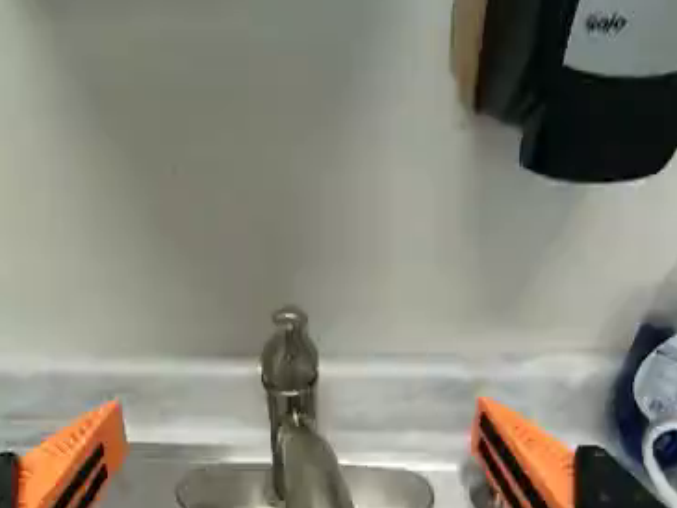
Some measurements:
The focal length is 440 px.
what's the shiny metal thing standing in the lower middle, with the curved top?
It's a faucet.
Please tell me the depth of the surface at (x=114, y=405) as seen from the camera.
0.162 meters
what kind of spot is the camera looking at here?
It's a sink area with a plain wall behind it.
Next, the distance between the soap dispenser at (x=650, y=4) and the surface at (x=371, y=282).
0.272 meters
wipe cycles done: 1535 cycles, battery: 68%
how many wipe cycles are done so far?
1535 wipe cycles are done.
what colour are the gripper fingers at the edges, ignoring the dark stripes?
The gripper fingers are orange.
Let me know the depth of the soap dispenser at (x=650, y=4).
0.253 meters
